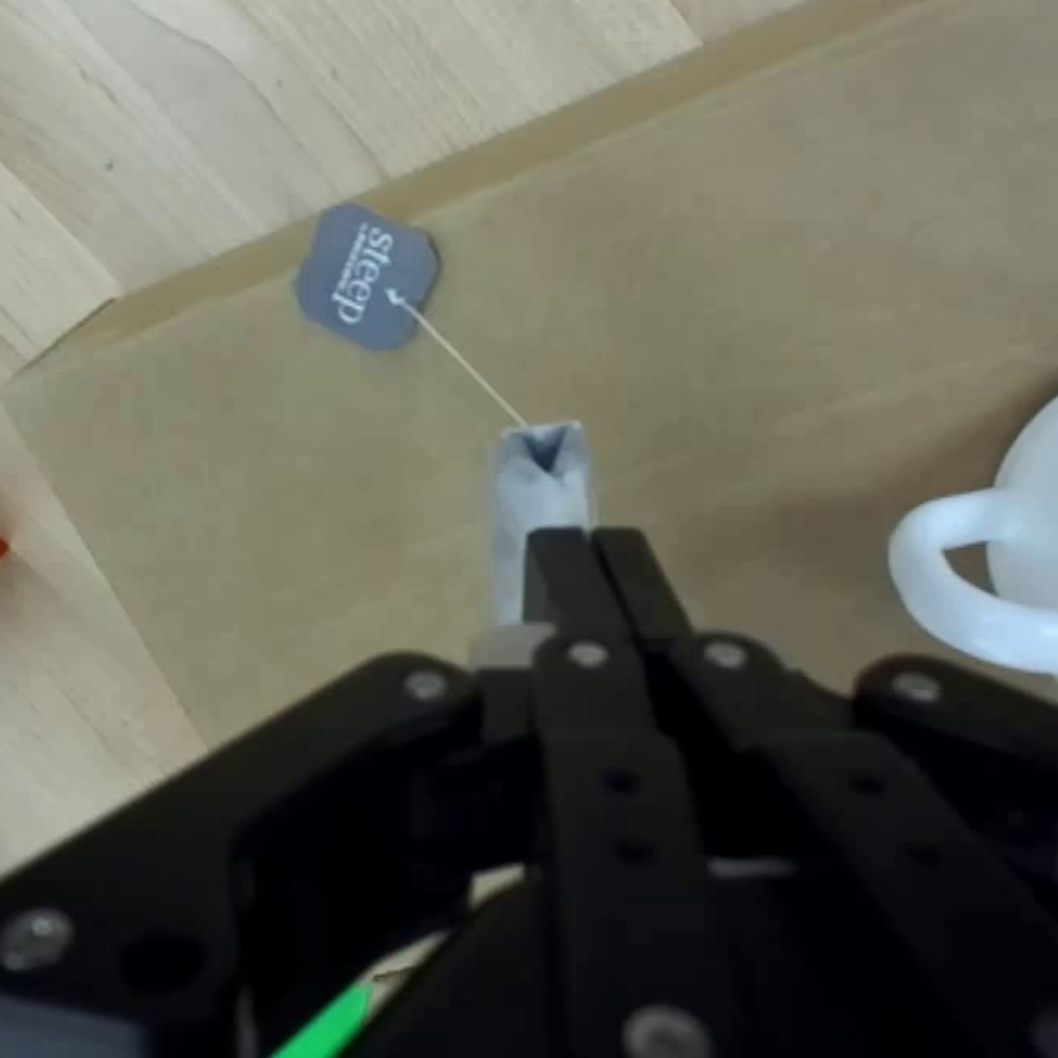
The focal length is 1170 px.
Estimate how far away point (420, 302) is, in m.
0.257
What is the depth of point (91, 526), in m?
0.292
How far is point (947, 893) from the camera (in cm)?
8.5
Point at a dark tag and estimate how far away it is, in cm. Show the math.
Pixel: (369, 266)
Opposite edges: (308, 255), (423, 301)
Size in the image = √((423 − 308)² + (301 − 255)²) = 124 px
Physical size ≈ 2.7 cm
Distance = focal length × physical size ÷ size in the image = 1170 × 2.7 ÷ 124 = 25.5 cm
